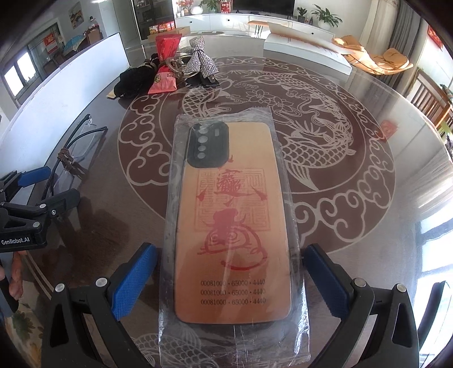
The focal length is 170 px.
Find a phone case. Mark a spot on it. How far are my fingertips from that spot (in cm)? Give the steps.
Where the fingertips would meet: pixel (230, 242), depth ~ 12.9 cm
Phone case: pixel (232, 256), depth ~ 10.2 cm
Ahead = object depth - fingertip depth = 10.2 - 12.9 = -2.7 cm
Right of the fingertips ~ 0.0 cm
Down from the fingertips ~ 0.2 cm
Total distance = sqrt(ahead**2 + right**2 + down**2) = sqrt((-2.7)**2 + 0.0**2 + 0.2**2) = 2.7 cm
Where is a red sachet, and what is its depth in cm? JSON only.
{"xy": [169, 86], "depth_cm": 19.7}
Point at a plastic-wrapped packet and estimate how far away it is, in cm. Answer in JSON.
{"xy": [233, 302], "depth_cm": 9.0}
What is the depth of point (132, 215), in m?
0.125
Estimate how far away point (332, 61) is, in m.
0.250
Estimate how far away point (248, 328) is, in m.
0.086
